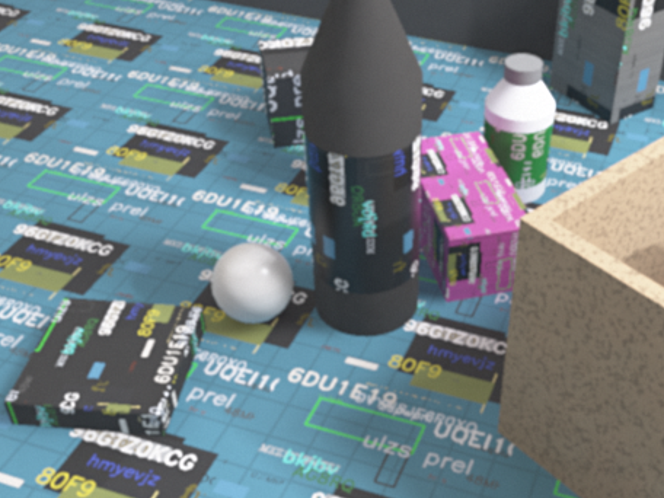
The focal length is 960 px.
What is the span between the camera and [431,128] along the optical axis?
35.59 inches

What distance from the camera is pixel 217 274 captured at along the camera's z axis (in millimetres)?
675

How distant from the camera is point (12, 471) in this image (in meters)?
0.604

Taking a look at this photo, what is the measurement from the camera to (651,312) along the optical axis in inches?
17.78

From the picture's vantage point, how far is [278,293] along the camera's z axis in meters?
0.672

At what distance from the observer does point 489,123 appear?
775mm

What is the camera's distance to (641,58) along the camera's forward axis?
87.3 cm
